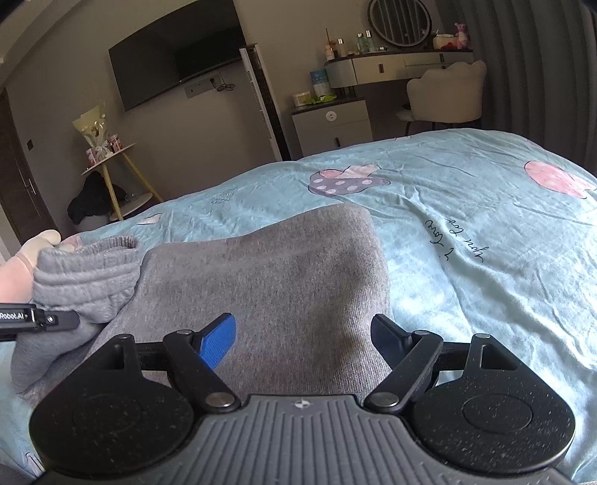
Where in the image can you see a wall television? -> (175, 56)
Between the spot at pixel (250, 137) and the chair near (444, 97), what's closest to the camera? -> the chair near (444, 97)
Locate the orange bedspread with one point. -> no orange bedspread in view
